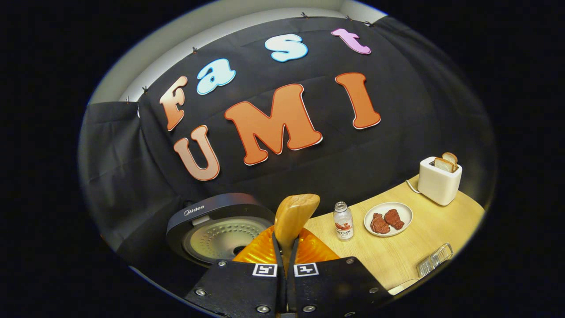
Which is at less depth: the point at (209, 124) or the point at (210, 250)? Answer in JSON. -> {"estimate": "point at (210, 250)"}
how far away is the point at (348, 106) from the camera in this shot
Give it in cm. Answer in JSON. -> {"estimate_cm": 53.2}
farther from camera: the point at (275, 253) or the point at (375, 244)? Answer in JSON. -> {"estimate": "point at (375, 244)"}
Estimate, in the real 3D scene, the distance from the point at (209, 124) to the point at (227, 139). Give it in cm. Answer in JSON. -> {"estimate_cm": 12.8}
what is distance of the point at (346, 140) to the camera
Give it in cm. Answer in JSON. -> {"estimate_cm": 57.8}
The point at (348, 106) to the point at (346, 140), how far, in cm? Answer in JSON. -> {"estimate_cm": 17.7}
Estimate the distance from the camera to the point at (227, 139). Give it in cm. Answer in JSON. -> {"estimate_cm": 60.7}
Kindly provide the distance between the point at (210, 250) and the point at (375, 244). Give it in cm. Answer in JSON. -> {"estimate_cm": 49.4}
